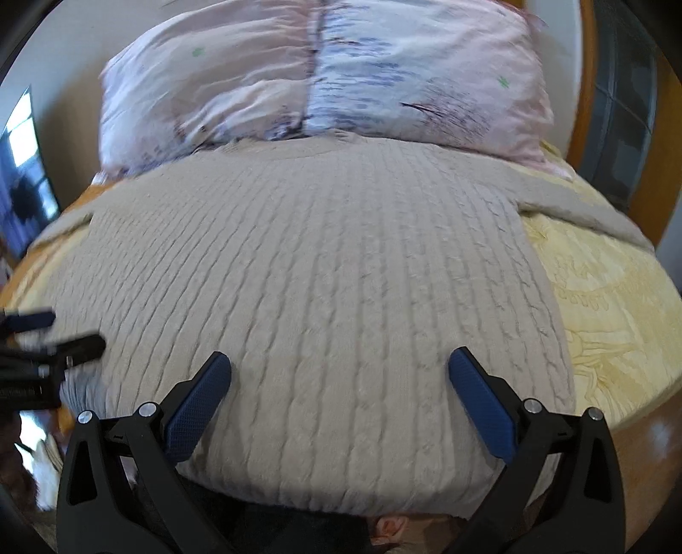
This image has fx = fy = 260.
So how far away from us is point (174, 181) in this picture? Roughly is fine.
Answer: Estimated at 297 mm.
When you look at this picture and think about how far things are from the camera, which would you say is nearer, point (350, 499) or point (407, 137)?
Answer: Looks like point (350, 499).
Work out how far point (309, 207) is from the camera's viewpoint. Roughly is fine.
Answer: 211 mm or so.
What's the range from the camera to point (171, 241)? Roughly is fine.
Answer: It's 189 mm away.
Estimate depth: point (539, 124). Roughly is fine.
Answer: Looks like 313 mm.
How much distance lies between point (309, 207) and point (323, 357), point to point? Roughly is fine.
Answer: Just about 136 mm.
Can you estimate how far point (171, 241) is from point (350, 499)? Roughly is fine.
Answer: Around 220 mm.
